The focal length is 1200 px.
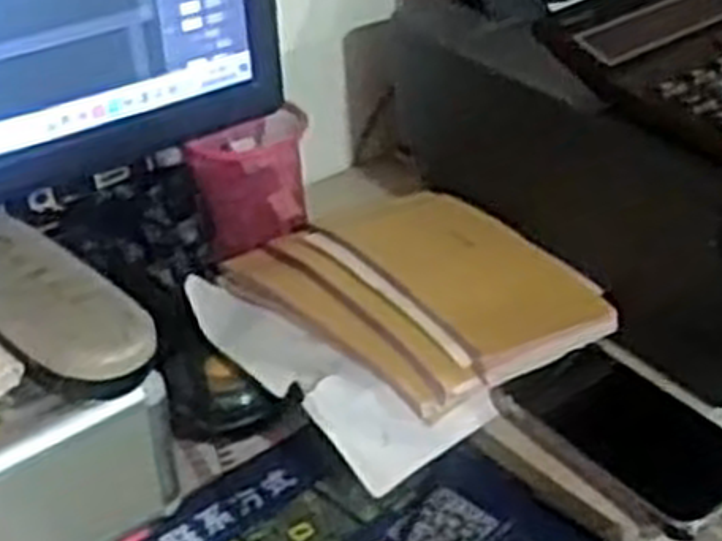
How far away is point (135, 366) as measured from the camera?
24.17 inches

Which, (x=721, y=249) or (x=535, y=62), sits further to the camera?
(x=535, y=62)

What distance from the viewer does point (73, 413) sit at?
618 mm

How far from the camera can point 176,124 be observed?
68.6cm

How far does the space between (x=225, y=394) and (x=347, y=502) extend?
10.4 centimetres

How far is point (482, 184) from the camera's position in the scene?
2.659 feet

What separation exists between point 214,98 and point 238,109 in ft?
0.06

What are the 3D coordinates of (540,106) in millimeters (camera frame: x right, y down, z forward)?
(106, -97, 698)

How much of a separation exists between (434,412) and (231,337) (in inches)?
5.49

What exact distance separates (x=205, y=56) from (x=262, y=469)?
23.9 cm

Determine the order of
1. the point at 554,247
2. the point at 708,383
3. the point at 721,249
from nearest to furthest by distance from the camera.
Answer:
the point at 721,249
the point at 708,383
the point at 554,247

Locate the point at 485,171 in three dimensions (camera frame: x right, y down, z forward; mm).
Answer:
(83, -66, 800)

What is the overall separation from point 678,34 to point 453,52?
5.79 inches

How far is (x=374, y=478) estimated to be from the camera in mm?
657

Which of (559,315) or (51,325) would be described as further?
(559,315)

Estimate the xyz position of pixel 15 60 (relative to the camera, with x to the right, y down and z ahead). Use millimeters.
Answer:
(-173, -106, 620)

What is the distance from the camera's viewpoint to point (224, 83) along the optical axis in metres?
0.67

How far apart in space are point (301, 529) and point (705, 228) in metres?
0.27

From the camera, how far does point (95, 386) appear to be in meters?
0.62

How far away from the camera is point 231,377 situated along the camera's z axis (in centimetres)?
73.1

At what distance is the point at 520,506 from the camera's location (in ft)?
2.18

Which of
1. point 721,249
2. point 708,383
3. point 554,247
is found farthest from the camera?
point 554,247
